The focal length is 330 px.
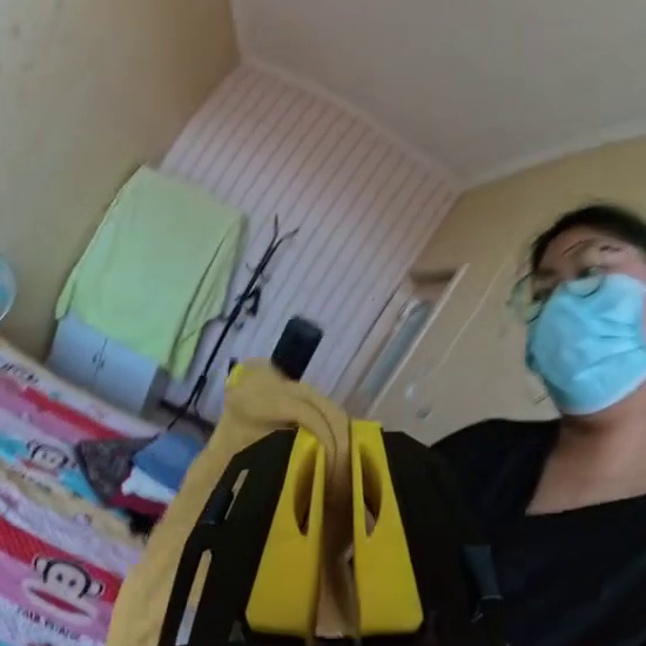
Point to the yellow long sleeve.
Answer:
[167,554]

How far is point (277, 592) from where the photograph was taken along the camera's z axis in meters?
0.052

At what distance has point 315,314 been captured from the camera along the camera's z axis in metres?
3.084

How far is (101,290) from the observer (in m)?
2.422

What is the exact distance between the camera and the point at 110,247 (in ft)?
8.061

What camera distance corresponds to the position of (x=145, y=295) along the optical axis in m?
2.498

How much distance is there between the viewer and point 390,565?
5.7cm
